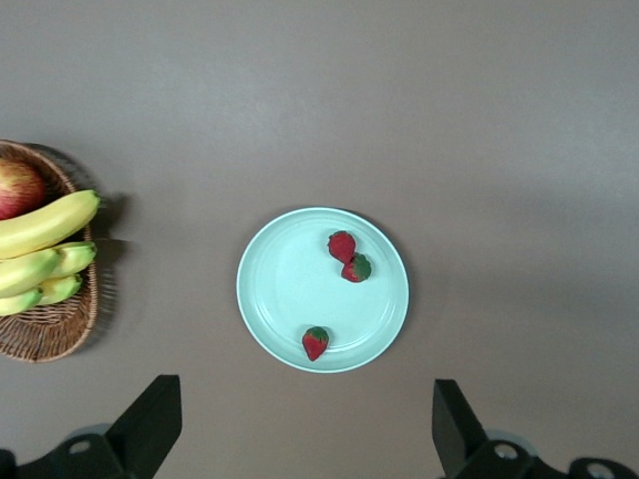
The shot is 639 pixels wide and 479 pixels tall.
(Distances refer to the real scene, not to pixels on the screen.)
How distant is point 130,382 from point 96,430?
0.10 metres

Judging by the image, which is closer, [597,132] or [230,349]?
[597,132]

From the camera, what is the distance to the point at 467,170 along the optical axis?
18.31 inches

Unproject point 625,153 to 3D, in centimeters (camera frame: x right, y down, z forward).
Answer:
(32.1, -9.1, 43.6)

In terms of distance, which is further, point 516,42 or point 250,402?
point 250,402

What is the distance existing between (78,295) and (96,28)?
32.6cm

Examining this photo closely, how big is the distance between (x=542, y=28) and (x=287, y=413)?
0.54 meters

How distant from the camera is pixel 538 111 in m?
0.44

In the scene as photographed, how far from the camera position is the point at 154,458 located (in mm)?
130

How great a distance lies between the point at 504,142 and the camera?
0.45m

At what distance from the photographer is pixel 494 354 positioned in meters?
0.50

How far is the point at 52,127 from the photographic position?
0.53m

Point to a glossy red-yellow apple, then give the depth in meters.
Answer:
(6, 188), 0.475 meters

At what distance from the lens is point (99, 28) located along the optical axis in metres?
0.49

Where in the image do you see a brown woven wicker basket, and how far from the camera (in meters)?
(44,329), 0.578 meters

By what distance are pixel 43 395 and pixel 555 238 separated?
0.70 m

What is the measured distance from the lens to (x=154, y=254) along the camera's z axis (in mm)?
542

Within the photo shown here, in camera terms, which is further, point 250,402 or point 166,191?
point 250,402

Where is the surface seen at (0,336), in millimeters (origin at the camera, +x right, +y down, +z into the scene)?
(-419, 128, 574)
